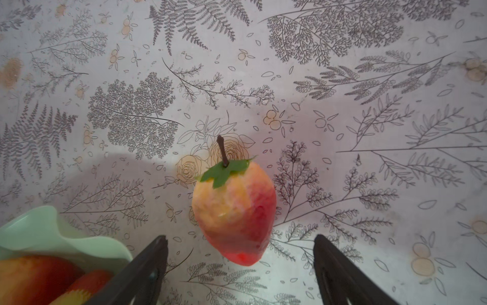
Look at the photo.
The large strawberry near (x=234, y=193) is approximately 5.5 cm in width.
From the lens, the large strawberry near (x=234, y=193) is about 10.0 cm away.
